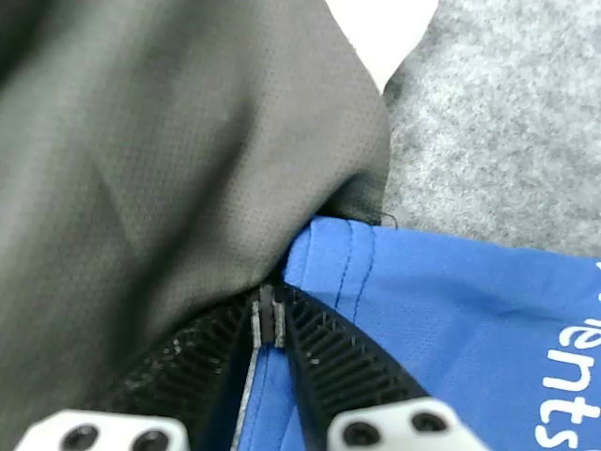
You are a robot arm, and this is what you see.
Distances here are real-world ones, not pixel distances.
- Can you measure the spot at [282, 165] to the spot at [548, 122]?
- 82 millimetres
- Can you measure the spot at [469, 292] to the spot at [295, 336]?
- 50 millimetres
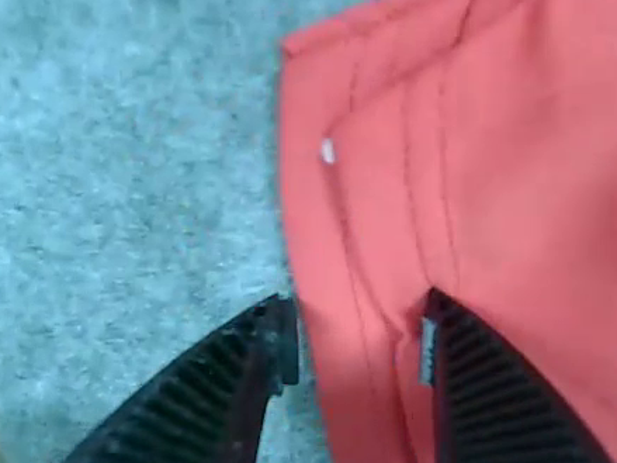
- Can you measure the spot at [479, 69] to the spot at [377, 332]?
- 52 millimetres
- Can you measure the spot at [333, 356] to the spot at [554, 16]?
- 72 millimetres
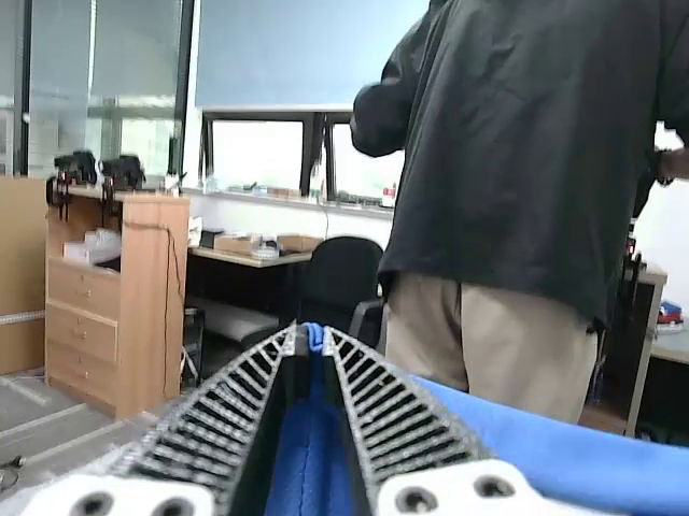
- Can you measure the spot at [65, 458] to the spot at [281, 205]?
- 1648 millimetres
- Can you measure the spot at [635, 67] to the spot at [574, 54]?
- 79 millimetres
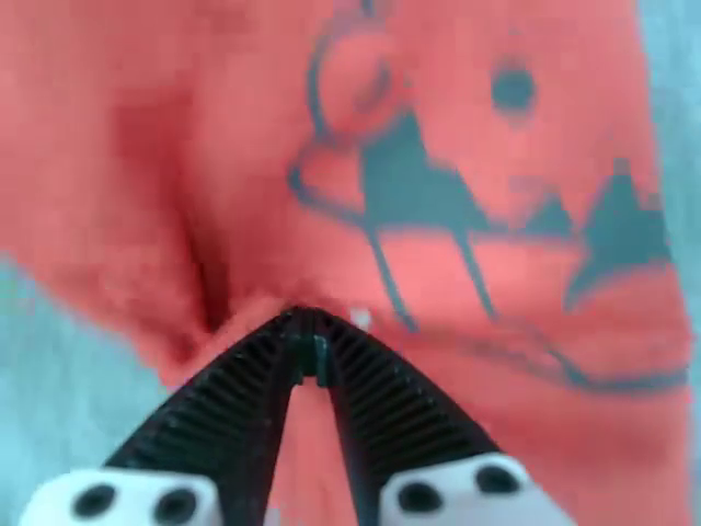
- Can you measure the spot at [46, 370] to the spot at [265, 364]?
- 95 millimetres
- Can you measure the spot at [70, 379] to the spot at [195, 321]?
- 57 millimetres
